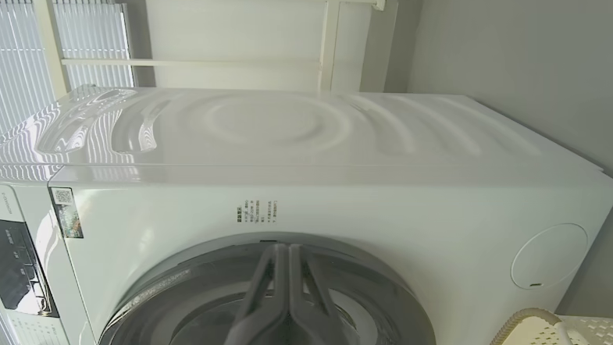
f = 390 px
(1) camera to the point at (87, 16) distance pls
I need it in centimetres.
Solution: 129.7 centimetres.
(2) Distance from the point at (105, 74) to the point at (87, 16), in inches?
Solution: 7.5 inches.
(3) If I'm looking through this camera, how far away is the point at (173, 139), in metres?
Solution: 0.547 metres.
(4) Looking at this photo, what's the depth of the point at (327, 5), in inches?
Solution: 50.6 inches.
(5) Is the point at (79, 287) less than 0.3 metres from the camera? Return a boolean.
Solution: False
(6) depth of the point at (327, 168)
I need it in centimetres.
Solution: 49.5 centimetres.
